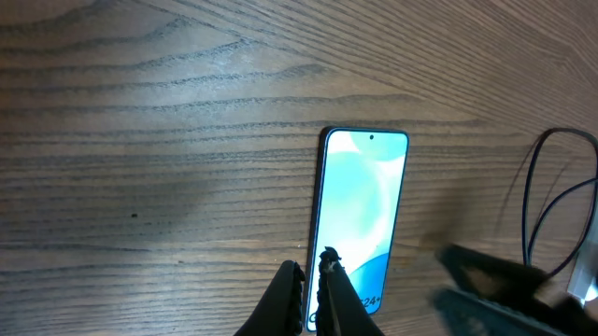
(1) how far the phone seen at <362, 158> from gripper fingers
Solution: Distance is 13.2 centimetres.
